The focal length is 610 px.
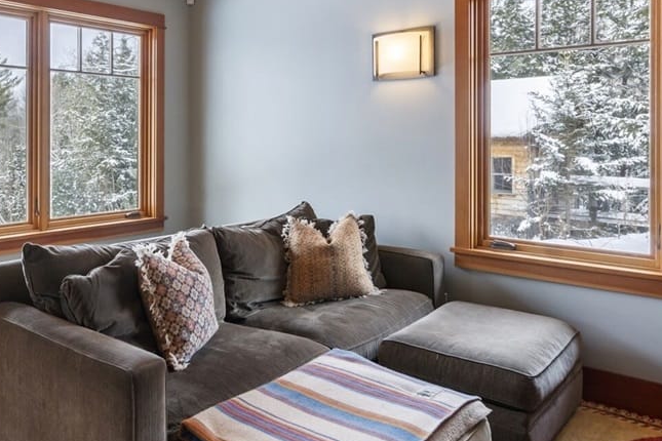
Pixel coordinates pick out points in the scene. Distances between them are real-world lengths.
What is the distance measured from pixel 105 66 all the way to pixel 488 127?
103 inches

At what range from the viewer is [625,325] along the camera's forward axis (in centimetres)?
310

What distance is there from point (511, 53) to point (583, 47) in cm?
35

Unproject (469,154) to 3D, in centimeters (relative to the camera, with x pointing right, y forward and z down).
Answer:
(74, 339, -37)

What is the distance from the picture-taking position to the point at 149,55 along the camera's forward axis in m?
4.35

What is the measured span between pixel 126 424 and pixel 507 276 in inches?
89.7

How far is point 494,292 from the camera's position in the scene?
344 centimetres

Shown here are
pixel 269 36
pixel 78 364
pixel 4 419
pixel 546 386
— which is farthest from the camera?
pixel 269 36

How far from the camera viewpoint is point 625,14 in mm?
2997

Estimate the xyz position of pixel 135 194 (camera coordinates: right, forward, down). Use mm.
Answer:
(-1477, 4418, -199)

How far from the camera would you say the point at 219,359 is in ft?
7.49

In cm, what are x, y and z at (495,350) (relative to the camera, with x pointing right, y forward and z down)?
(64, 260, 51)

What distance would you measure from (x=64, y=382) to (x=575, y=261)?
96.4 inches

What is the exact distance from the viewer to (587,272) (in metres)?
3.13

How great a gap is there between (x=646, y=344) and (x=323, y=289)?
4.91ft

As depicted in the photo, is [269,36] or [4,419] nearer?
[4,419]

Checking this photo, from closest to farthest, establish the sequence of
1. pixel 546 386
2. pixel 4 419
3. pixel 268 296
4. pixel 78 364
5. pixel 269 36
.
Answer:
pixel 78 364 < pixel 4 419 < pixel 546 386 < pixel 268 296 < pixel 269 36

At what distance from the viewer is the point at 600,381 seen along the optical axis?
318cm

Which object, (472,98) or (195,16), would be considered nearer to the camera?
(472,98)

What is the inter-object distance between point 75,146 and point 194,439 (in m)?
2.76

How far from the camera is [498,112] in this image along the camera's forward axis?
3.40 metres

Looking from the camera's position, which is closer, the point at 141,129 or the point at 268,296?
the point at 268,296

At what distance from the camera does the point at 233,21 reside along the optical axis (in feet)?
14.3
